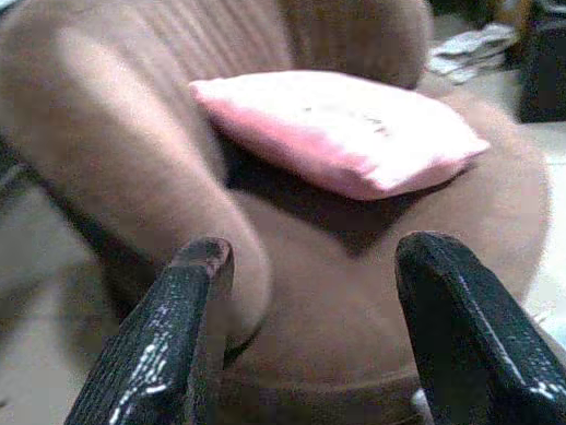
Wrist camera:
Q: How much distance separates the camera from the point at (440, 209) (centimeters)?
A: 63.0 centimeters
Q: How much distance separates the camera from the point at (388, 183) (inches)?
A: 19.8 inches
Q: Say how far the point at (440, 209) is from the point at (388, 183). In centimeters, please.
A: 16.7 centimeters
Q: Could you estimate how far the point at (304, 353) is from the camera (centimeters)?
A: 53.2 centimeters
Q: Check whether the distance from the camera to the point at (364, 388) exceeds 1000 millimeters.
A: No
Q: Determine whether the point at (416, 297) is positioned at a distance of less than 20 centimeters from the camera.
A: Yes
